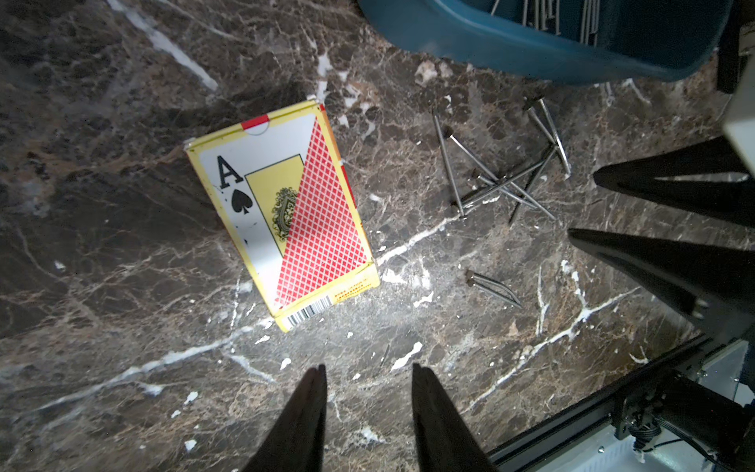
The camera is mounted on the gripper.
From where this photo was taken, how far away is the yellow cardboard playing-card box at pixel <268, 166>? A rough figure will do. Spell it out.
One hundred thirty-one millimetres
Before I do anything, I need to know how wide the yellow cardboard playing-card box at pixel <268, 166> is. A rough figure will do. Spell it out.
Sixty-five millimetres
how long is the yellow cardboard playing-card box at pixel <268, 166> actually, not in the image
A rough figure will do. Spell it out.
One hundred two millimetres
